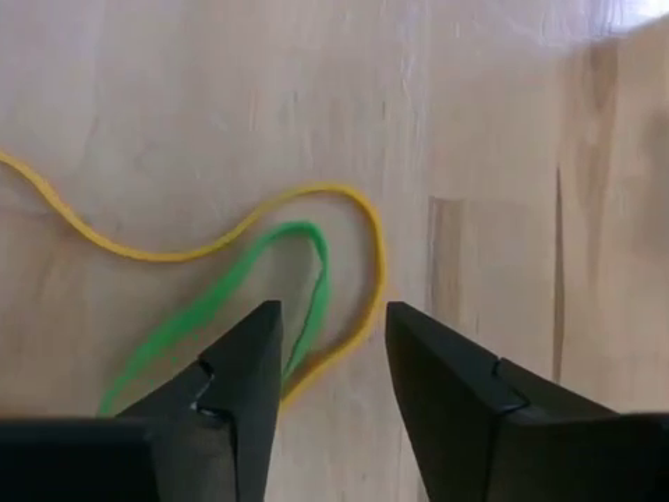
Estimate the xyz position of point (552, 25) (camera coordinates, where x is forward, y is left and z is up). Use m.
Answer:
(0.146, -0.068, 0.071)

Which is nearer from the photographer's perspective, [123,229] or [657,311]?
[123,229]

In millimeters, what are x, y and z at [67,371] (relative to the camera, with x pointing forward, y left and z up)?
(99, 61, -28)

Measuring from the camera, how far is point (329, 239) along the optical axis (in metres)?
0.12

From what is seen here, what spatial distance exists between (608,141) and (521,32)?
1.76 inches

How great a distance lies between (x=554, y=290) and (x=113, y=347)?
0.12 m

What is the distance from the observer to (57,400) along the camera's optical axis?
98 millimetres

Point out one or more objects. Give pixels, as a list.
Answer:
- green rubber band (204, 306)

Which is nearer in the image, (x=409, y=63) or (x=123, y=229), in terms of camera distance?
(x=123, y=229)

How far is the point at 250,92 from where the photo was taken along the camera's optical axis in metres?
0.12

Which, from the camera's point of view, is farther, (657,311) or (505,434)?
(657,311)

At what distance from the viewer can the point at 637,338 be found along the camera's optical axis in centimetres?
15.1

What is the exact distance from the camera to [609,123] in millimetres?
151

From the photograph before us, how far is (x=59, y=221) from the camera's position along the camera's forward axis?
100 mm

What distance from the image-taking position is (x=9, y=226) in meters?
0.10

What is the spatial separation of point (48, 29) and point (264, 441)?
0.340ft

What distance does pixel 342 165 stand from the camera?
0.12m

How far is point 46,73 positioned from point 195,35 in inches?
1.43
